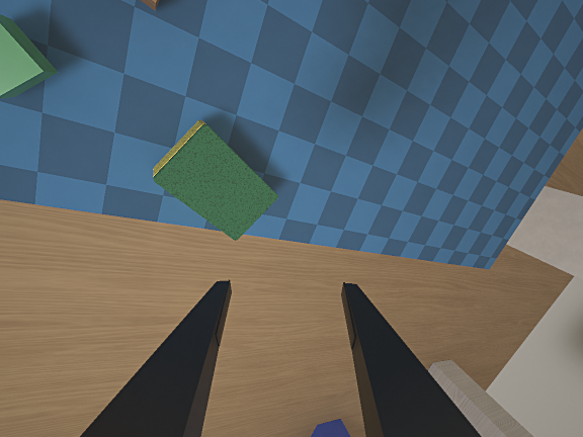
Question: What's the additional depth of the sponge near (214, 181) compared with the block near (1, 56), in cm?
Answer: 9.6

Question: how far is the spot at (8, 383) from the block near (1, 56) in real life
(in cm)
Answer: 139.5

Question: From where this photo was taken, how far away is the spot at (163, 318), in cm?
Answer: 116.8

Question: the depth at the spot at (456, 124), in cm?
Answer: 43.9

Question: How far from the camera would you say the spot at (184, 136) is, in cm?
Answer: 27.5

